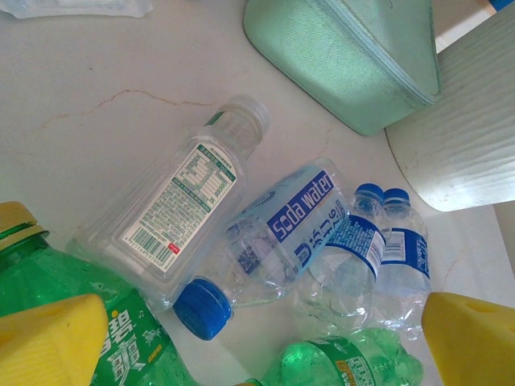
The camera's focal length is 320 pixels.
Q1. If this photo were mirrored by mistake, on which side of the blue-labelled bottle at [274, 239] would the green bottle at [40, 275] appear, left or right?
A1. Right.

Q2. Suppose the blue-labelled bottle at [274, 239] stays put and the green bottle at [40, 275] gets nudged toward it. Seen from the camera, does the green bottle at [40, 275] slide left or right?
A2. Right.

